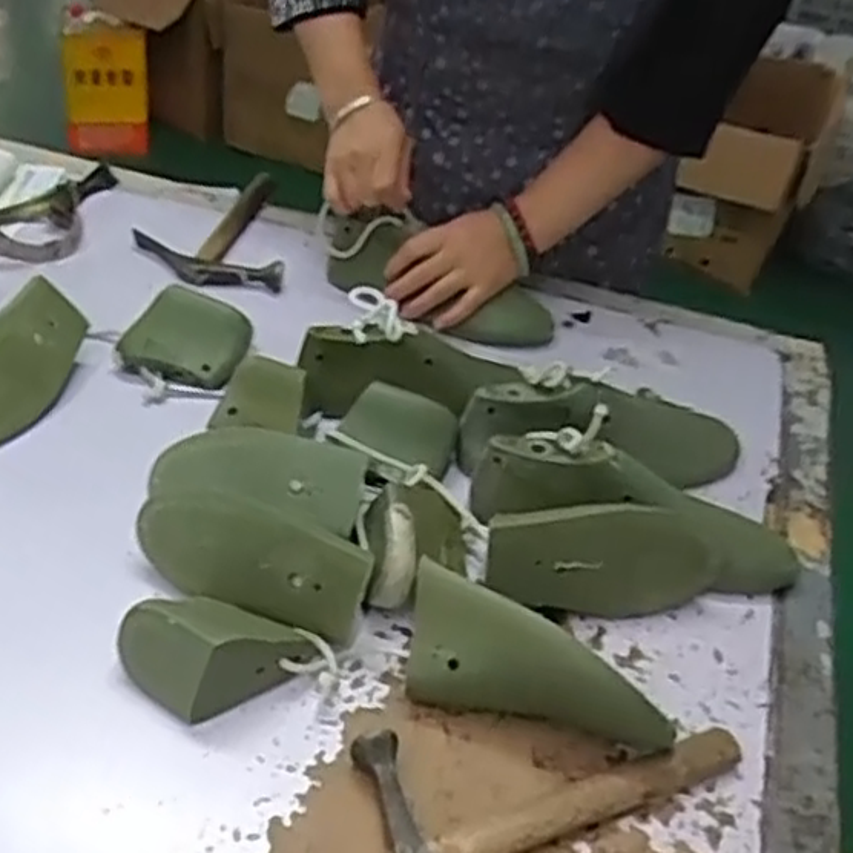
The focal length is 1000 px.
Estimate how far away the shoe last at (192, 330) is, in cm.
86.8
